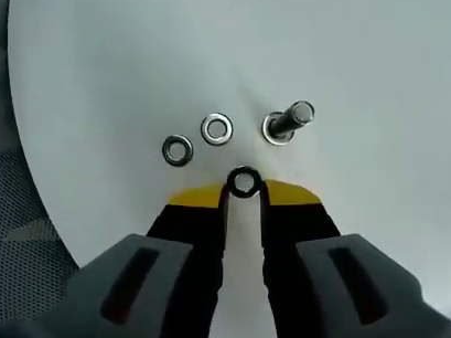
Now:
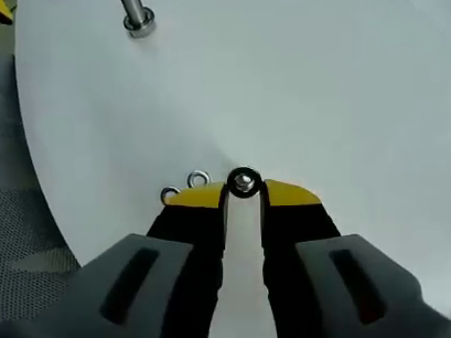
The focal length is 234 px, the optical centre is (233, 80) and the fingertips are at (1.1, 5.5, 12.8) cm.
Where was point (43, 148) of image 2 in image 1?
[27, 93]
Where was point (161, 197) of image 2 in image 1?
[163, 149]
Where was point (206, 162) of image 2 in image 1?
[224, 105]
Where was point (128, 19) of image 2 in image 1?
out of view
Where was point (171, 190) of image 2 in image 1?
[177, 141]
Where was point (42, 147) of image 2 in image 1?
[26, 92]
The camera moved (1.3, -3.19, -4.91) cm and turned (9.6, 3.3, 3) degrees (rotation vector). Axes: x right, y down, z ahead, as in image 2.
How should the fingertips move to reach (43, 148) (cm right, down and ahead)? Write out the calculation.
Match in image 1: (27, 93)
Lens distortion: significant, but it mostly cancels in the depth
Corrected for the turn = (27, 93) rotated by (-9.6, -3.3, -3) degrees = (-3, 147)
Parallax in x = -3 - 43 = -46 px
Pixels from centre = -3 - 233 = -236 px
Depth = (focal length * move right - pixels from centre * move ahead) / parallax = (234 * 1.3 - (-236) * (-4.91)) / (-46) = (304.2 - 1158.76) / (-46) = -854.56 / (-46) = 18.6 cm
Right of the camera: about -21.0 cm
Down from the camera: about 7.6 cm
Offset = (right, down, depth) - fingertips = (-21.0, 7.6, 18.6) - (1.1, 5.5, 12.8) = (-22.1, 2.1, 5.8) cm
Between the fingers? no
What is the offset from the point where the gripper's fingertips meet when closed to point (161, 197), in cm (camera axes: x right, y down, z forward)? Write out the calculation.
Match in image 1: (163, 149)
Lens distortion: too large to triangulate
Depth: about 17.7 cm
Right of the camera: about -6.2 cm
Down from the camera: about 10.1 cm
Offset = (right, down, depth) - fingertips = (-6.2, 10.1, 17.7) - (1.1, 5.5, 12.8) = (-7.3, 4.6, 4.9) cm
Between the fingers? no
